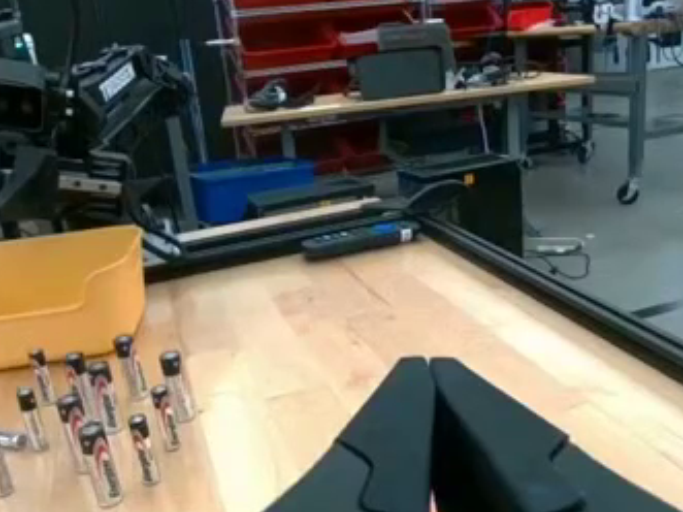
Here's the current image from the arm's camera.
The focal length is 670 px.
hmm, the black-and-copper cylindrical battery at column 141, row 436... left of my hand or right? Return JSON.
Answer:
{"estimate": "left"}
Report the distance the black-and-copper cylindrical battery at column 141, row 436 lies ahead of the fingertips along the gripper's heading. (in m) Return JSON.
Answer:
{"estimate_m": 0.226}
